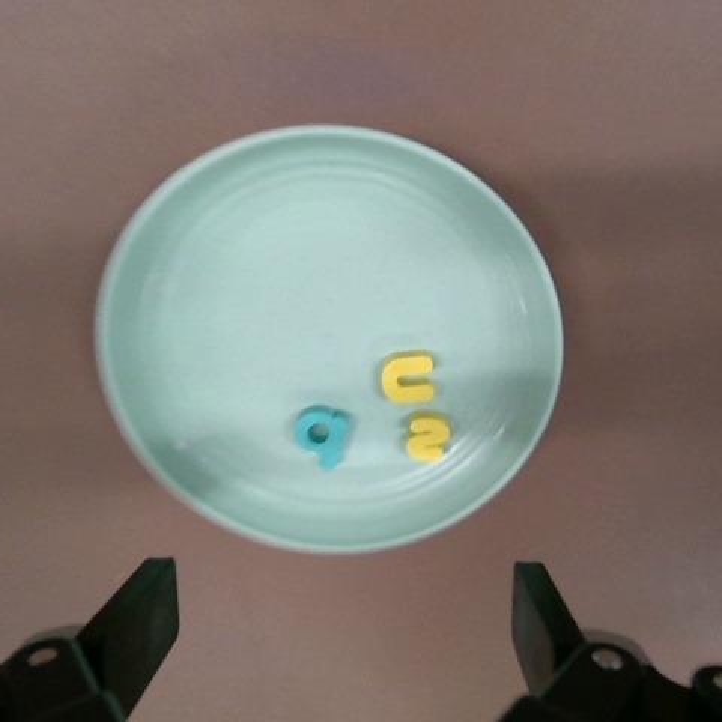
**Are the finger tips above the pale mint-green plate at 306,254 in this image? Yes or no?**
No.

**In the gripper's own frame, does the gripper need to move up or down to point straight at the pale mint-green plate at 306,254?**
Up.

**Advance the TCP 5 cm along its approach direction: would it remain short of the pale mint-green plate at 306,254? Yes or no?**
Yes.

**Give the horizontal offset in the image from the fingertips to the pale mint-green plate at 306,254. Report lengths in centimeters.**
2.4 cm left.

